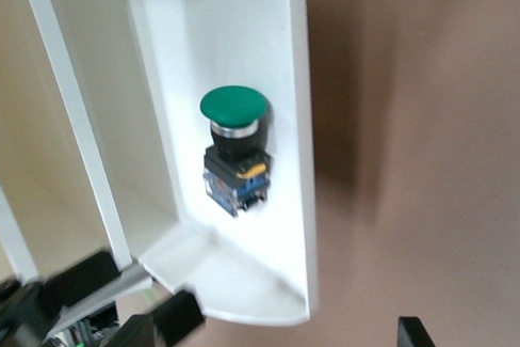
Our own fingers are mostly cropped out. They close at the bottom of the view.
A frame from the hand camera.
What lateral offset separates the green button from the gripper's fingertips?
0.031 m left
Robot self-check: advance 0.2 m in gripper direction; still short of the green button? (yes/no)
No
